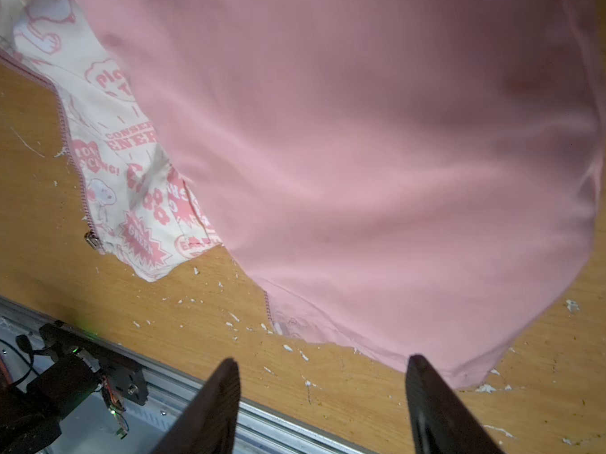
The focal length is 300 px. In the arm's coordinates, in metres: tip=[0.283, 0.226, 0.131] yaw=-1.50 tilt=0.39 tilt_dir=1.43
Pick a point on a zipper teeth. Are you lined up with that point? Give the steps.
Zipper teeth: at (64, 134)
Going straight down, the gripper lands at: (369, 248)
Error right in the image ≈ -0.306 m
Error up in the image ≈ 0.031 m
Image right, in the arm's axes = (cos(yaw), sin(yaw)) = (cos(-1.50), sin(-1.50)) = (0.071, -0.997)
Image up, in the arm's axes = (-sin(yaw), cos(yaw)) = (0.997, 0.071)
Move = error right * image right + error up * image up = -0.306 * (0.071, -0.997) + 0.031 * (0.997, 0.071) = (0.009, 0.307) m
Target = tip + move = (0.283, 0.226) + (0.009, 0.307) = (0.292, 0.533) m
Length of the move = sqrt(0.009^2 + 0.307^2) = 0.307 m
Lined up (within 0.02 m)? 0.307 >= 0.02, so no
